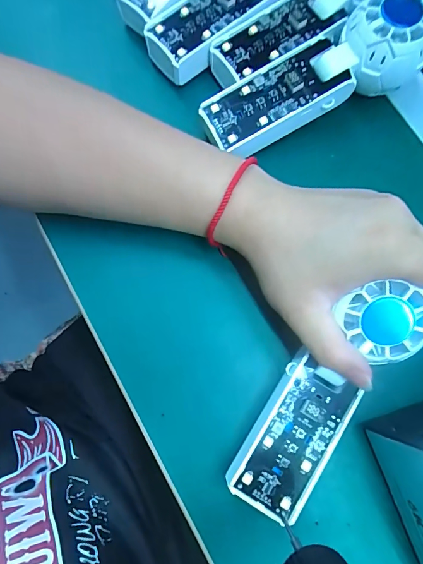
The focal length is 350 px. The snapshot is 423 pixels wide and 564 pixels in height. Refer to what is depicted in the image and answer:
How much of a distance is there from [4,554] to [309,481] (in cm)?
19.9

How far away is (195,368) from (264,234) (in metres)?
0.130

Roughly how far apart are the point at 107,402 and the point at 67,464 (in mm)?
119

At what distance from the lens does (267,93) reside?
10.40 inches

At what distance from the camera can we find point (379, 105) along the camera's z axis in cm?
29.8

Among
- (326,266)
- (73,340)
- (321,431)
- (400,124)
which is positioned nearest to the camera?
(326,266)

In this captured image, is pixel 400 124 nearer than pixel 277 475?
No

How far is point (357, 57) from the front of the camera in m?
0.263

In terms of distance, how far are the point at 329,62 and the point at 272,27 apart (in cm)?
5.7

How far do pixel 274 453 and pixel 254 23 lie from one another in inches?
12.17

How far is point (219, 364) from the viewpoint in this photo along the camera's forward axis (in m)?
0.274

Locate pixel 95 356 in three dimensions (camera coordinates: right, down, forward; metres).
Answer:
(-0.133, 0.086, 0.390)

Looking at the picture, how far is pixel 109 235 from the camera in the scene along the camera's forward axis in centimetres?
26.8

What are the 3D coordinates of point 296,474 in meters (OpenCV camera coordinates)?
(0.052, 0.119, 0.210)

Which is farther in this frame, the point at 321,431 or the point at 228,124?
the point at 228,124

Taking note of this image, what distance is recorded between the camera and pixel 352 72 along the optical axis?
26.5cm

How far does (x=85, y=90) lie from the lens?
9.19 inches

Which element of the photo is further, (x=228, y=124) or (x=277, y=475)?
(x=228, y=124)

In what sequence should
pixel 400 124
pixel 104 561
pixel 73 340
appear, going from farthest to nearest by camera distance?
1. pixel 73 340
2. pixel 400 124
3. pixel 104 561

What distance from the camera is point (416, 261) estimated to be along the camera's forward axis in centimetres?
19.0

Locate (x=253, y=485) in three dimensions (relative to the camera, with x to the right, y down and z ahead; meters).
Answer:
(0.026, 0.125, 0.207)

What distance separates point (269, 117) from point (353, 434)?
23.0 cm

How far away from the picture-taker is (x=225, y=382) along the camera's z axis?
10.58 inches
